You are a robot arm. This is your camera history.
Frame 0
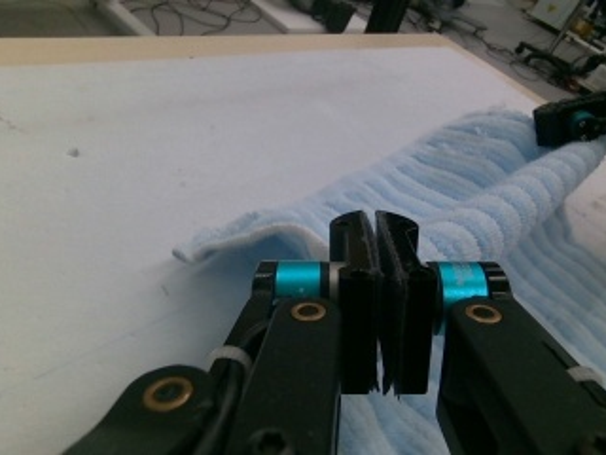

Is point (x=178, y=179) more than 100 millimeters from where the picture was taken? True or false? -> true
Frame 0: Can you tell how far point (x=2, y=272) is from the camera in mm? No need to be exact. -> 171
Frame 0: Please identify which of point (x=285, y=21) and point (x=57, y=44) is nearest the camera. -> point (x=57, y=44)
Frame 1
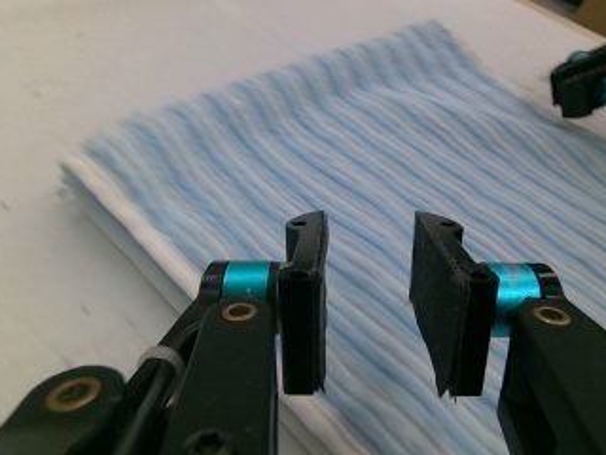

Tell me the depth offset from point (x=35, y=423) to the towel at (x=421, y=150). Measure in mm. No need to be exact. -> 174
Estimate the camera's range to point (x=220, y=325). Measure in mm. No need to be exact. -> 67
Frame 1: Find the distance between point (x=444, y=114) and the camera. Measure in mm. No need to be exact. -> 245
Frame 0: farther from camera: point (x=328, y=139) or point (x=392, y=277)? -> point (x=328, y=139)
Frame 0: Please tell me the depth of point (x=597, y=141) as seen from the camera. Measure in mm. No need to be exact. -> 241
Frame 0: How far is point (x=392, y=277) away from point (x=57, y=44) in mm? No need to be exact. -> 322
